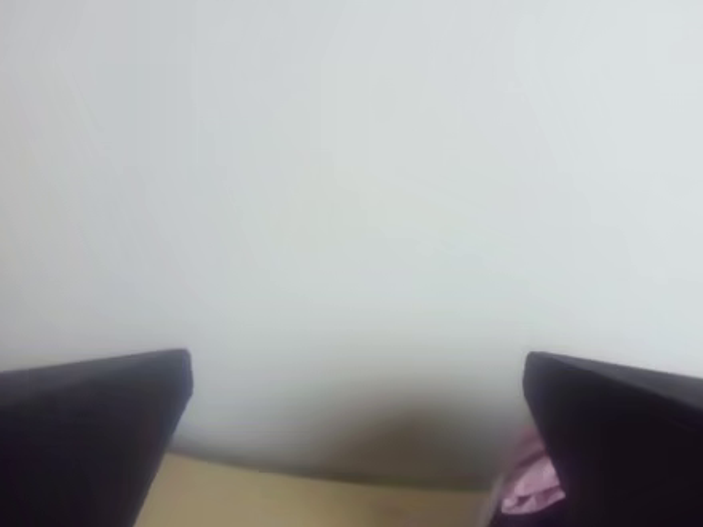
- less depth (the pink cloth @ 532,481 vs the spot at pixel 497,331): pink cloth @ 532,481
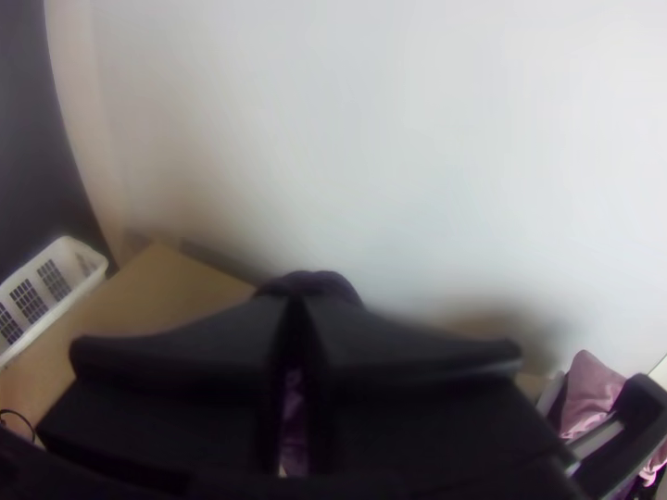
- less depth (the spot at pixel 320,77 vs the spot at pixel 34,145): spot at pixel 320,77
